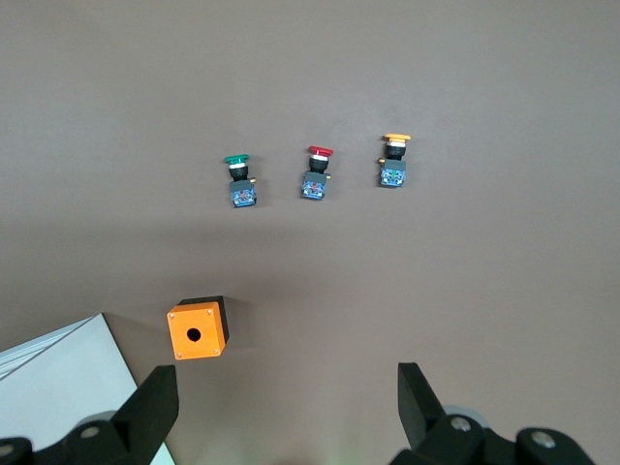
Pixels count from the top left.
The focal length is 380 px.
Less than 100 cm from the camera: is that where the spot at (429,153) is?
yes
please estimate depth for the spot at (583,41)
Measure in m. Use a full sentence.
Looking through the camera, the spot at (583,41) is about 0.550 m away.
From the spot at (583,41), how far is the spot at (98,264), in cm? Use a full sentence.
A string stretched from the spot at (583,41) to the spot at (98,264) would measure 83.2 cm.
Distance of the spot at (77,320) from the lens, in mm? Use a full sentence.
The depth of the spot at (77,320) is 636 mm.
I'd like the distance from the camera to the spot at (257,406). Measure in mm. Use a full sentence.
The spot at (257,406) appears at a camera distance of 660 mm.
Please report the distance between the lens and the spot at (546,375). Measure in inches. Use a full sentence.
The depth of the spot at (546,375) is 25.2 in.
